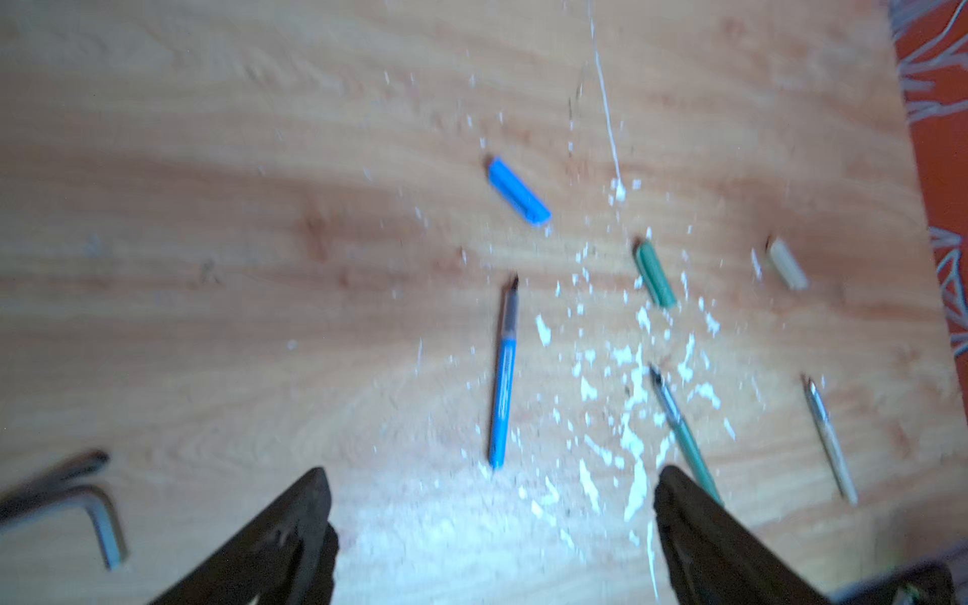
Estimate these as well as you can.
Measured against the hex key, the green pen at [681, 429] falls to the right in the image.
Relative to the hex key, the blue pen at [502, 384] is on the right in the image.
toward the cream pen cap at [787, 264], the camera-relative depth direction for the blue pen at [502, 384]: farther
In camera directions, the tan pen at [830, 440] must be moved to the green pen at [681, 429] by 185 mm to the left, 35 mm up and 63 mm back.
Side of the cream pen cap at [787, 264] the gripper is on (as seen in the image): left
